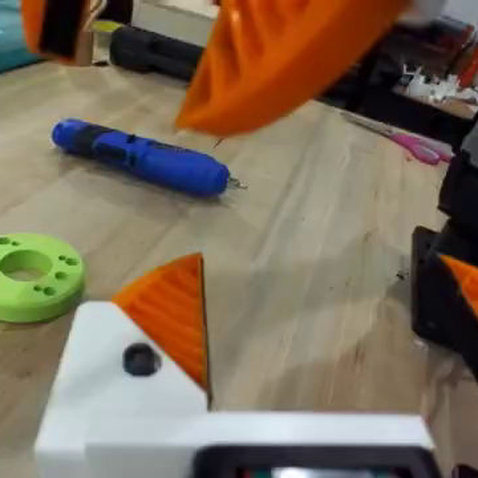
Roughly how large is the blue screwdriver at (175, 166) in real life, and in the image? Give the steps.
Real size ~ 23.5 cm
Endpoints: (53, 130), (244, 187)
Apparent size = sqrt((244 - 53)**2 + (187 - 130)**2) = 199 px
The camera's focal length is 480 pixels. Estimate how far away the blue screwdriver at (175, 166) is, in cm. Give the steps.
Depth = focal length * real size / apparent size = 480 * 23.5 / 199 = 56.7 cm
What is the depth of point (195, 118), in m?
0.127
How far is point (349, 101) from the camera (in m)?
1.871
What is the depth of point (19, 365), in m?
0.325
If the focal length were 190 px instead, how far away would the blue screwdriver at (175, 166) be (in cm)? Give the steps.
Depth = focal length * real size / apparent size = 190 * 23.5 / 199 = 22.4 cm
